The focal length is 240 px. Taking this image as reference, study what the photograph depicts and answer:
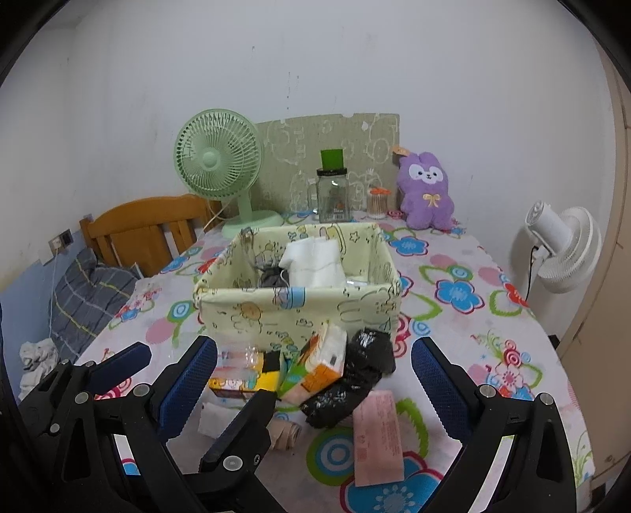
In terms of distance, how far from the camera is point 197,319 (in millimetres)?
327

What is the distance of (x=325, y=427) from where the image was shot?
182 millimetres

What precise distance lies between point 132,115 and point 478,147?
3.878ft

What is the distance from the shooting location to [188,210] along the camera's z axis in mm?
722

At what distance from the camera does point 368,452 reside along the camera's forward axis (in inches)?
5.87

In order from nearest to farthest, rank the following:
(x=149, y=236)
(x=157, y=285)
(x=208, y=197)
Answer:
1. (x=157, y=285)
2. (x=208, y=197)
3. (x=149, y=236)

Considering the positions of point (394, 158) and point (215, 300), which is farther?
point (394, 158)

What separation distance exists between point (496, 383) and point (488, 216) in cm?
63.1

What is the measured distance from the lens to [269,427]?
17.1cm

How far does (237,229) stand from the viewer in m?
0.584

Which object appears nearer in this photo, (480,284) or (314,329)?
(314,329)

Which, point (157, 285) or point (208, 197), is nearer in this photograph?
point (157, 285)

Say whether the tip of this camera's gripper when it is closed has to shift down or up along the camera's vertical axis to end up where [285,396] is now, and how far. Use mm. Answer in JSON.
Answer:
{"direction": "down", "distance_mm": 75}

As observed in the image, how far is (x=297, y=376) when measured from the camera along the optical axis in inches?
7.14

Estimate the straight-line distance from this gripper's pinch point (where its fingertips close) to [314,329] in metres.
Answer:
0.093

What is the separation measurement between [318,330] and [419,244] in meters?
0.351

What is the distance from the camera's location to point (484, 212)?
1.989 ft

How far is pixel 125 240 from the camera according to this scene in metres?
0.847

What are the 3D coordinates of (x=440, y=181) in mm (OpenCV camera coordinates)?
(308, -215, 504)

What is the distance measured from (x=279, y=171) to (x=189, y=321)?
503 millimetres

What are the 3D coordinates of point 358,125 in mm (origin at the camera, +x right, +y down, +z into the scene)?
(120, -388, 560)

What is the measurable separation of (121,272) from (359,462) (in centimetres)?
108.7

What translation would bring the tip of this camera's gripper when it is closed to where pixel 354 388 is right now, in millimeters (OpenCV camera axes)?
(34, 65, 60)

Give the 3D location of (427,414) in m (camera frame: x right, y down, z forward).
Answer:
(0.105, 0.132, 0.176)

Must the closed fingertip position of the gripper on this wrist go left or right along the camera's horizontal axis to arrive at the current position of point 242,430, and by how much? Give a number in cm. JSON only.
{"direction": "left", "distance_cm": 2.9}

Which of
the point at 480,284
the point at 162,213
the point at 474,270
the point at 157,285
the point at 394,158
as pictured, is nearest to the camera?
the point at 480,284

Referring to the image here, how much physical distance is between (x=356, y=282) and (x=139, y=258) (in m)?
0.995
